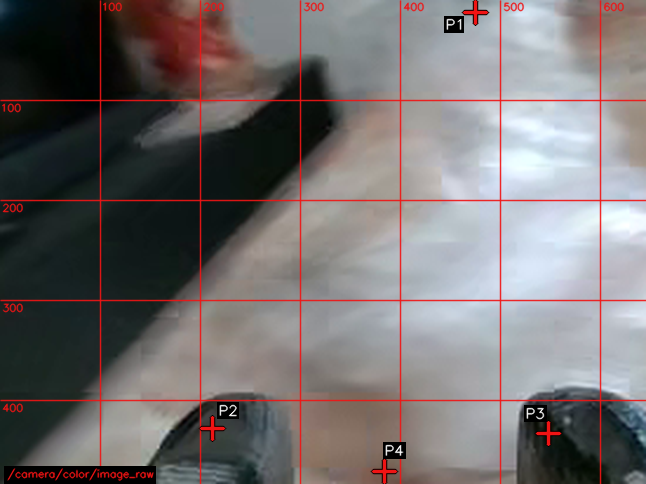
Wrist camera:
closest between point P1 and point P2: Point P2
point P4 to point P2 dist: 20cm
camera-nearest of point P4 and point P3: Point P3
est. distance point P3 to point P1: 31cm
